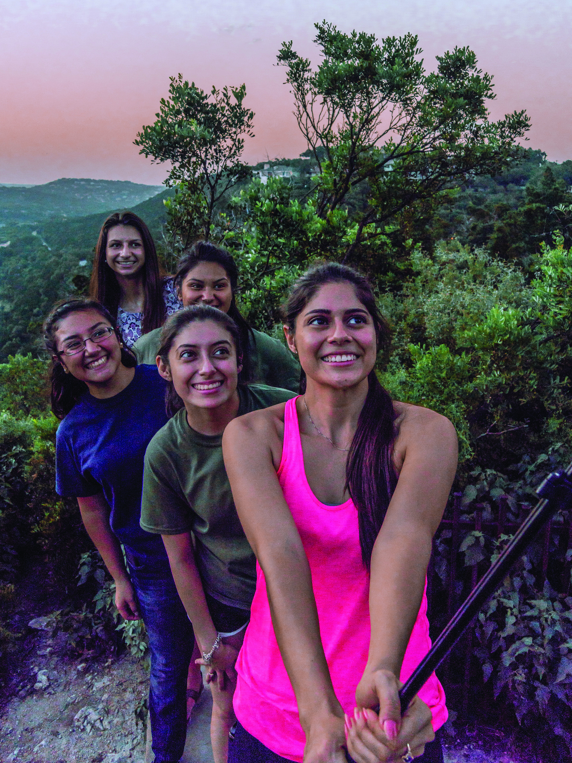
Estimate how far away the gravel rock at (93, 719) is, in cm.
315.6
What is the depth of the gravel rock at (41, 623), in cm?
389.1
